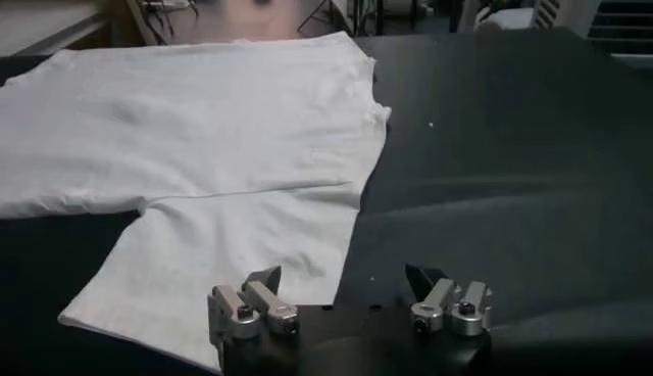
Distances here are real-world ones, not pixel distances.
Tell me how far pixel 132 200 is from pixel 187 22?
13.613 feet

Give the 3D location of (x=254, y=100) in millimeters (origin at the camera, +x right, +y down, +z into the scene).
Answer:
(-104, -130, 473)

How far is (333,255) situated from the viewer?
10.59 inches

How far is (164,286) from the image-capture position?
257 mm

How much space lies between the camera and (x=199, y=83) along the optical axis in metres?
0.525

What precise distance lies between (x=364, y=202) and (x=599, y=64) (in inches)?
17.59

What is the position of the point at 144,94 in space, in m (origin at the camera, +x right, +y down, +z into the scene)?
(-0.280, -0.149, 0.506)

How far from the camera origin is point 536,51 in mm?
534

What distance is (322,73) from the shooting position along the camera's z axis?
0.522 metres

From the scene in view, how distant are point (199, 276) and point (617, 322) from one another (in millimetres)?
290

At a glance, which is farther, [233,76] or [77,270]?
[233,76]

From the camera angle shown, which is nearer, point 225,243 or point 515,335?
point 515,335

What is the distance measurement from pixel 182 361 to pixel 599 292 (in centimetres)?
28.8

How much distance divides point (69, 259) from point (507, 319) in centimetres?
34.9

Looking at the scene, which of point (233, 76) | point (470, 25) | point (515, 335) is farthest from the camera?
point (470, 25)

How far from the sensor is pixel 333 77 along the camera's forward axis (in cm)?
50.6

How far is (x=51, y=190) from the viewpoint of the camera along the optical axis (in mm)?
343

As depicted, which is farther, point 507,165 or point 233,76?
point 233,76

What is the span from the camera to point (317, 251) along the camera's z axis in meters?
0.272

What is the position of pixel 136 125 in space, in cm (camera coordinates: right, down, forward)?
(-25.4, -8.9, 44.0)

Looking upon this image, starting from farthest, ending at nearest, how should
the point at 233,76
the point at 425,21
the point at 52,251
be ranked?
the point at 425,21 → the point at 233,76 → the point at 52,251

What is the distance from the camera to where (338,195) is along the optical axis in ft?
1.048

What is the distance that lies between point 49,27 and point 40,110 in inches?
22.55
